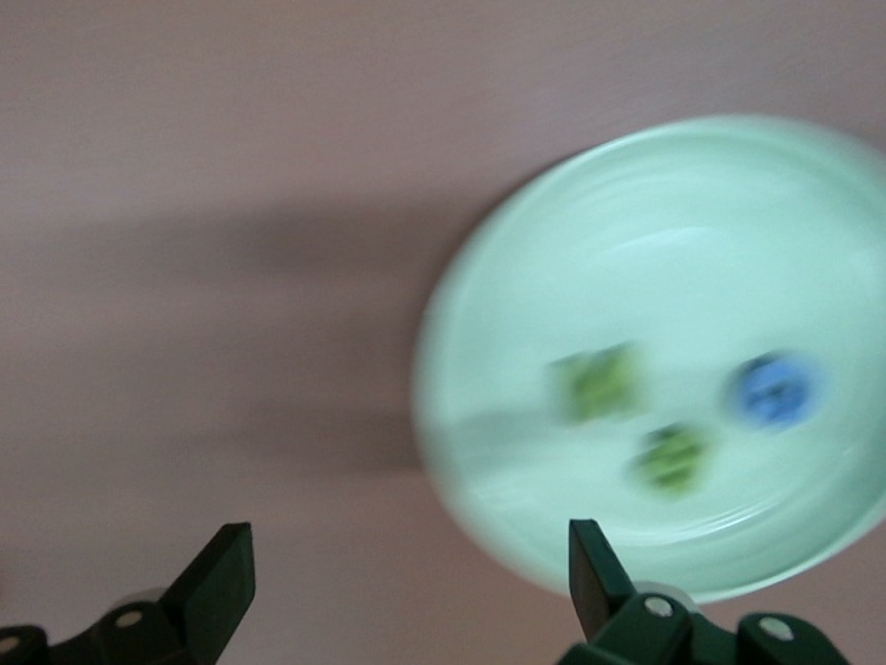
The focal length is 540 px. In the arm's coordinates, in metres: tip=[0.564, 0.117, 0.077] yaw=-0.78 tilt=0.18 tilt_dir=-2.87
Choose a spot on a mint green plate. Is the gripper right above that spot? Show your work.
Mint green plate: pixel (712, 243)
Going straight down, the gripper lands at: (434, 426)
Offset right in the image ≈ 0.111 m
Offset up in the image ≈ 0.079 m
Image right, in the arm's axes = (cos(yaw), sin(yaw)) = (cos(-0.78), sin(-0.78)) = (0.711, -0.703)
Image up, in the arm's axes = (-sin(yaw), cos(yaw)) = (0.703, 0.711)
Move = offset right × image right + offset up × image up = 0.111 × (0.711, -0.703) + 0.079 × (0.703, 0.711) = (0.134, -0.022) m
Goal = tip + move = (0.564, 0.117) + (0.134, -0.022) = (0.698, 0.095) m
Distance to move = √(0.134² + (-0.022)²) = 0.136 m
Lined up (within 0.02 m)? 0.136 ≥ 0.02, so no
